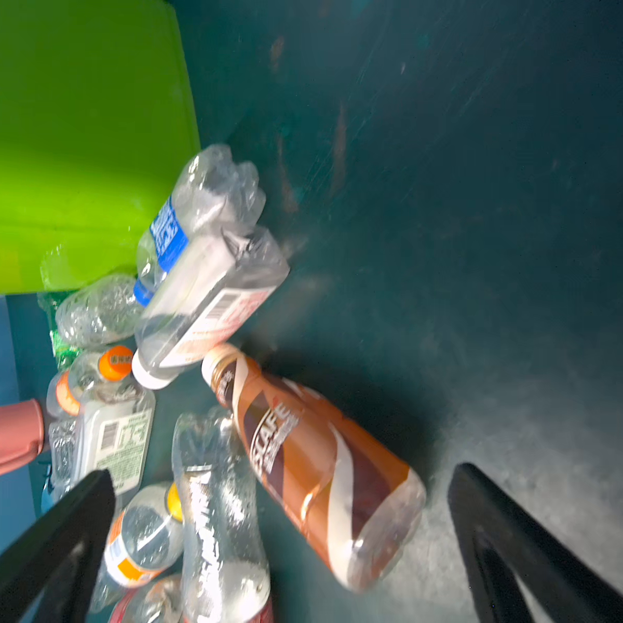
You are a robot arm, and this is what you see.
Operator: Which direction and how far sideways to align the fingertips with the brown Nescafe bottle at pixel (349, 494)?
Robot: 36 mm right, roughly.
Operator: How far in the gripper's pointing direction does the brown Nescafe bottle at pixel (349, 494) lie beyond the fingertips?
Robot: 37 mm from the fingertips.
Operator: Up or down in the image to point at the brown Nescafe bottle at pixel (349, 494)?
Robot: It has to go down to point at the brown Nescafe bottle at pixel (349, 494).
